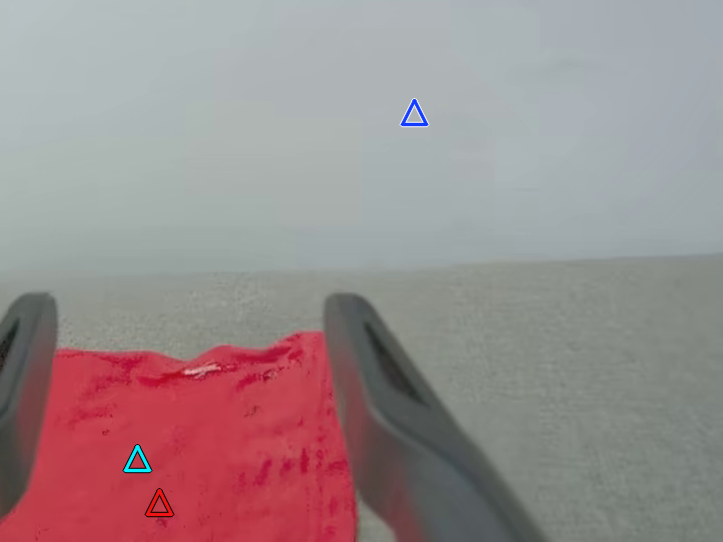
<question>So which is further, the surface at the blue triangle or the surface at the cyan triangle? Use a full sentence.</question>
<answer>As for the surface at the blue triangle and the surface at the cyan triangle, the farther away is the surface at the blue triangle.</answer>
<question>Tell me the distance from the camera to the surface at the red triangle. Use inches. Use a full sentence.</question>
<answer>Looking through the camera, the surface at the red triangle is about 10 inches away.</answer>
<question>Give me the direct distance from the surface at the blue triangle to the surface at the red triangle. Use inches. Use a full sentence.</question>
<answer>distance from the surface at the blue triangle to the surface at the red triangle is roughly 16 inches</answer>
